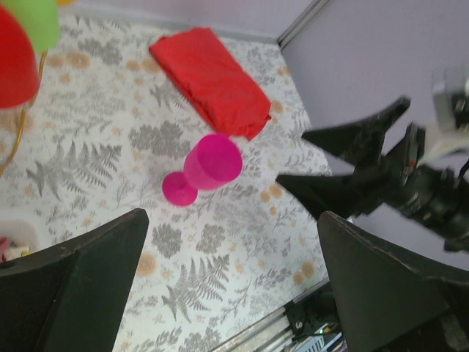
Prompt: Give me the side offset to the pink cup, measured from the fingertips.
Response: Measured left/right from the fingertips, the pink cup sits 0.029 meters left.

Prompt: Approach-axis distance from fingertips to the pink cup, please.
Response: The axial distance from the jaws to the pink cup is 0.220 meters.

